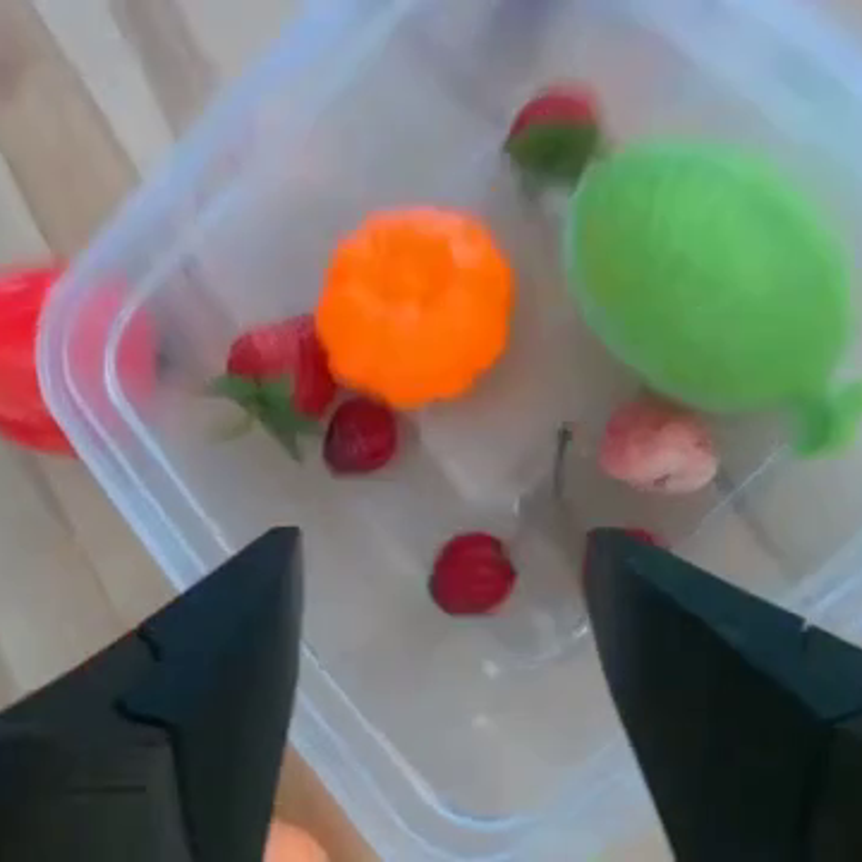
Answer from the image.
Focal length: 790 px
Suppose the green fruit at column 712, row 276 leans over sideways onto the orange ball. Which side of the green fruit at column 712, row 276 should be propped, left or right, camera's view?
left
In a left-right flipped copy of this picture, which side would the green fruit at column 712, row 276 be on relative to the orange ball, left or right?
left
